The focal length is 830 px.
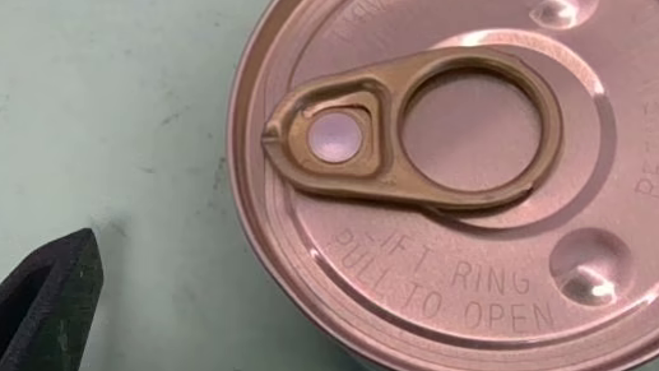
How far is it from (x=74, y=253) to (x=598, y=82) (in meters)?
0.071

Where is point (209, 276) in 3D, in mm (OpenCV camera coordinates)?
(-20, 15, 136)

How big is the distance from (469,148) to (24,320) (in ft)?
0.188

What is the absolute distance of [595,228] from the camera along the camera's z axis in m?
0.096

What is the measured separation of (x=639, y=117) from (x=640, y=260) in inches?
0.70

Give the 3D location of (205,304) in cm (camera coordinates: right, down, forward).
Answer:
(-2.0, 2.0, 13.4)

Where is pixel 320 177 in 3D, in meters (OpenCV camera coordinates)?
(-0.001, -0.001, 0.102)

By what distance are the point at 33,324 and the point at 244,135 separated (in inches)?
1.34

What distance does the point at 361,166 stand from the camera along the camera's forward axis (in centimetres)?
10.3

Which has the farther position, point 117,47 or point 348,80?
point 117,47

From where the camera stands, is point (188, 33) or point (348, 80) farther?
point (188, 33)

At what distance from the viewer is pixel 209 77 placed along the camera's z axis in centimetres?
15.0

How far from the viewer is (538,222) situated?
97 mm

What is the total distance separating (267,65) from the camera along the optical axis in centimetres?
10.9

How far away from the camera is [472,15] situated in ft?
0.357

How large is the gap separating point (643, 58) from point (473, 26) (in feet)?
0.069

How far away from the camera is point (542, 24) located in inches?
4.21

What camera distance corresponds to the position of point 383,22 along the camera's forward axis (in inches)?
4.32

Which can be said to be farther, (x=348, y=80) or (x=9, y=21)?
(x=9, y=21)

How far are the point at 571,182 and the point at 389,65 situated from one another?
27 millimetres

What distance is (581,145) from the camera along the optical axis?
10.0 cm
